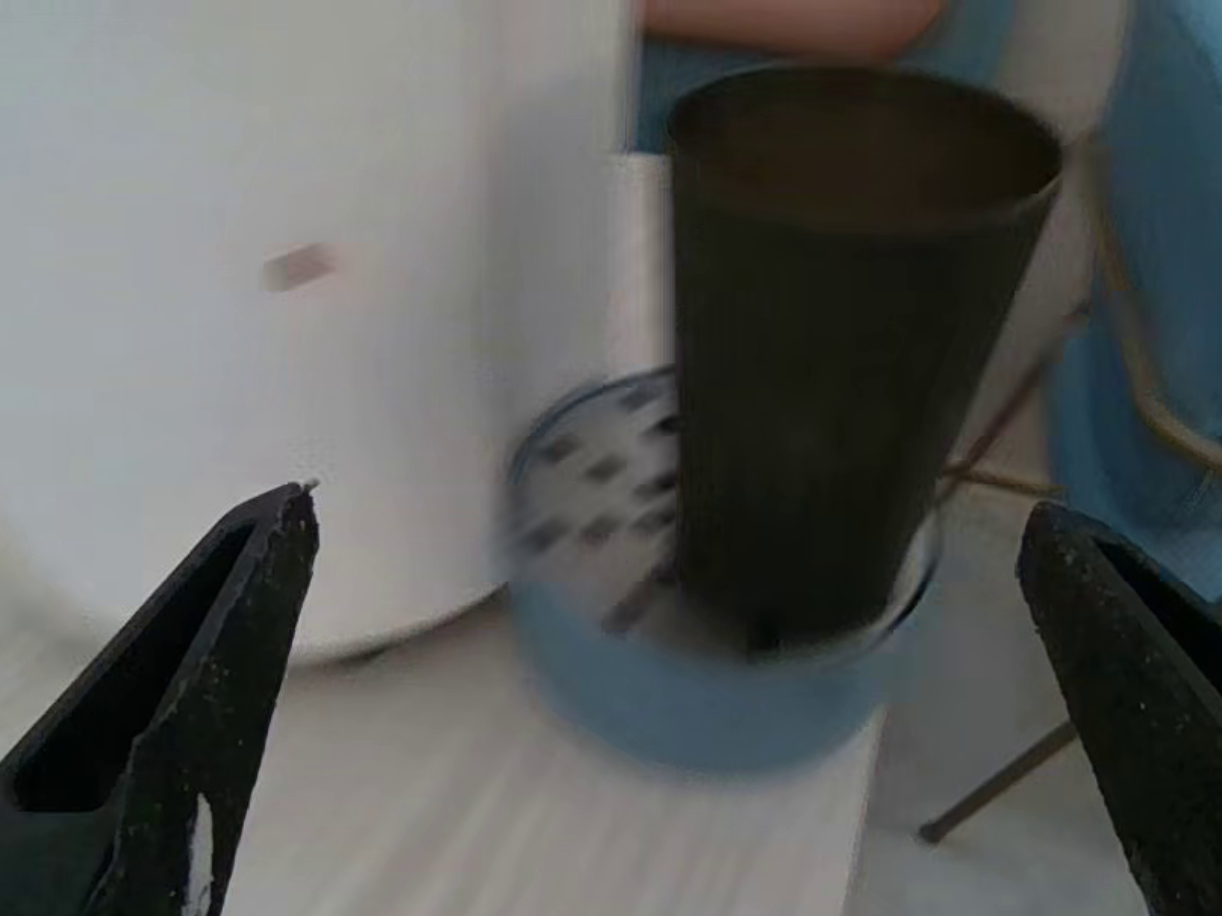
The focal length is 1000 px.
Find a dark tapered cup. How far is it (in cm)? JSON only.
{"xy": [842, 348], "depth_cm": 19.2}
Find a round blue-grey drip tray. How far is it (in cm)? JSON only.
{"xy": [654, 712], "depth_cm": 27.3}
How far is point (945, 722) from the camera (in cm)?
115.6
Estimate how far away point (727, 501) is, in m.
0.236
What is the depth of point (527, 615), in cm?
28.6
